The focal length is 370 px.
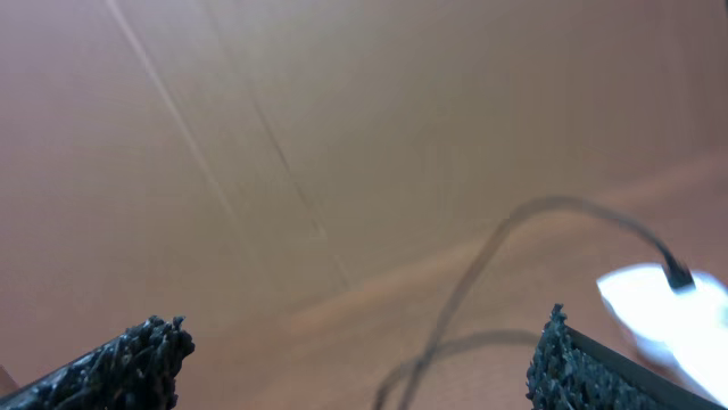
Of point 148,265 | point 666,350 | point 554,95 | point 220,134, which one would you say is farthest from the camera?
point 148,265

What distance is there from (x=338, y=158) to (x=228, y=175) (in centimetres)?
19.9

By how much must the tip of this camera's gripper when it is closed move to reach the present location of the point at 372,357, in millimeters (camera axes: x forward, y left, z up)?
(363, -15, -156)

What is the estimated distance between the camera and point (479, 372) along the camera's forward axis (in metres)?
0.360

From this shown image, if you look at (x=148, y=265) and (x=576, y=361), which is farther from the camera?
(x=148, y=265)

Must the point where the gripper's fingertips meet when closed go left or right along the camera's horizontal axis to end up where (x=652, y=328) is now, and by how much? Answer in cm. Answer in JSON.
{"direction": "right", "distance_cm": 20.9}

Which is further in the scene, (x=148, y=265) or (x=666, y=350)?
(x=148, y=265)

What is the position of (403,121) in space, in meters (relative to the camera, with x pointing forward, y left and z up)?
(0.587, -0.068, 0.130)

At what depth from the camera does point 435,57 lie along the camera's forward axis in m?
0.556

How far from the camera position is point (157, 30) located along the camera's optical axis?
0.588 meters

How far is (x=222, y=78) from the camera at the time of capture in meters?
0.599

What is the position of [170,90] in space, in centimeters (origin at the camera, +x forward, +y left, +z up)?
(61.4, 31.9, 18.8)

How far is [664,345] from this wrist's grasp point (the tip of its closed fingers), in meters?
0.278

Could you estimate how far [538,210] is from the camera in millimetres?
599

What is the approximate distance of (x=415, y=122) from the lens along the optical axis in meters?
0.585

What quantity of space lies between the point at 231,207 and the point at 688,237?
644 mm

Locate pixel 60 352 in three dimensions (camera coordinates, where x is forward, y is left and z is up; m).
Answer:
(0.797, 0.654, -0.325)

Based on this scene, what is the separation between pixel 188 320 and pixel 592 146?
31.21 inches

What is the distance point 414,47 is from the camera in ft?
1.821

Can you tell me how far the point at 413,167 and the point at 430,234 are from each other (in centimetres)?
11.8

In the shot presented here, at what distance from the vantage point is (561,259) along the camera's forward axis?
46.3cm

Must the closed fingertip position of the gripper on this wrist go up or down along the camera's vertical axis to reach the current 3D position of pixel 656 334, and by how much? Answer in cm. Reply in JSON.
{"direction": "down", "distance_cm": 5.8}

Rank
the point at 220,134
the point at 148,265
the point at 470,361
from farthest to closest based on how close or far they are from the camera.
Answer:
the point at 148,265
the point at 220,134
the point at 470,361

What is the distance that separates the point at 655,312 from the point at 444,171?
36.7 cm

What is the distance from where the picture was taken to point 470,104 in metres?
0.568

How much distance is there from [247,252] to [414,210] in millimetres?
316

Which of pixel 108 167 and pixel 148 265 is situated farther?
pixel 148 265
